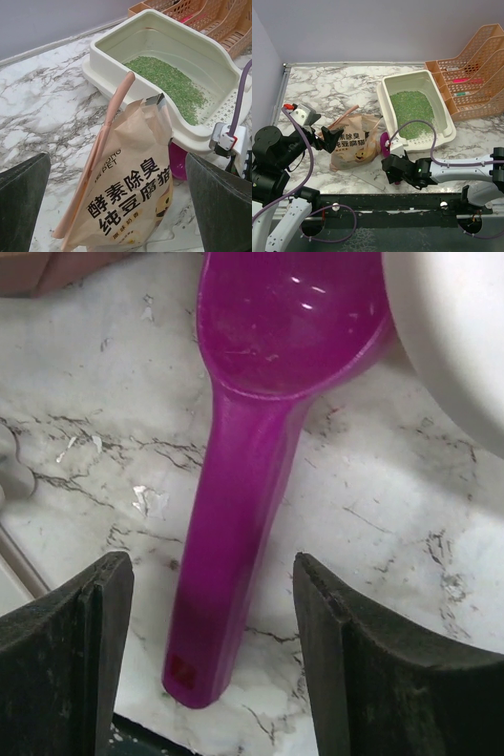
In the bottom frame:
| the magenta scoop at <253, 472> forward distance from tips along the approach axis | 0.3 inches |
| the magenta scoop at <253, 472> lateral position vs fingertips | 0.5 inches to the right |
